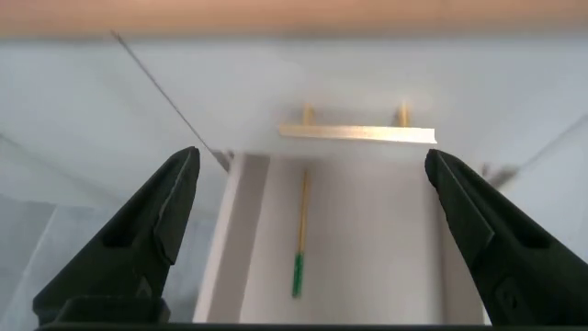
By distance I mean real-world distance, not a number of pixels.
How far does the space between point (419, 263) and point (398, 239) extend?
0.049 metres

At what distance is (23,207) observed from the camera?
961mm

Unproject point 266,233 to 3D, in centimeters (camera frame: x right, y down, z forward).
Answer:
(-4.7, 12.5, 55.5)

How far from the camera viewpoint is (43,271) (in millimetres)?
998

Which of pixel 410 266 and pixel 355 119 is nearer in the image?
pixel 355 119

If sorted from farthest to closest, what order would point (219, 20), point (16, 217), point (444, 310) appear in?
1. point (16, 217)
2. point (444, 310)
3. point (219, 20)

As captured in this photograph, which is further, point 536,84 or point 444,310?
point 444,310

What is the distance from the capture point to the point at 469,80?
22.3cm

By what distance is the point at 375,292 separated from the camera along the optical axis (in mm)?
486

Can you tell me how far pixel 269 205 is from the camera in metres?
0.574

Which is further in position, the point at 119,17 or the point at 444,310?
the point at 444,310

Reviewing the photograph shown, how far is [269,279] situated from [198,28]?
433 millimetres

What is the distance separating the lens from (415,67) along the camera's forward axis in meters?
0.217

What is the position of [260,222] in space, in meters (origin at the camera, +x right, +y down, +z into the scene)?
(-0.060, 0.108, 0.561)

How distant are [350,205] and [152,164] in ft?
1.120

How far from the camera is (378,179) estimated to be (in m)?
0.558

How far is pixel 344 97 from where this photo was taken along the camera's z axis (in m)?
0.258

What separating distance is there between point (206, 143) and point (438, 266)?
40.7cm

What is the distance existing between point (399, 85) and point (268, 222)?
1.278 feet

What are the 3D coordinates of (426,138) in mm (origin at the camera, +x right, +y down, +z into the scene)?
(124, -25, 276)

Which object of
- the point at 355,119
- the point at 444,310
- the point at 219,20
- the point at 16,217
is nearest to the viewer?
the point at 219,20

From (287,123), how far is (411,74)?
12.9 cm

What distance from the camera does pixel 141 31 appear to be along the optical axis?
0.705 feet
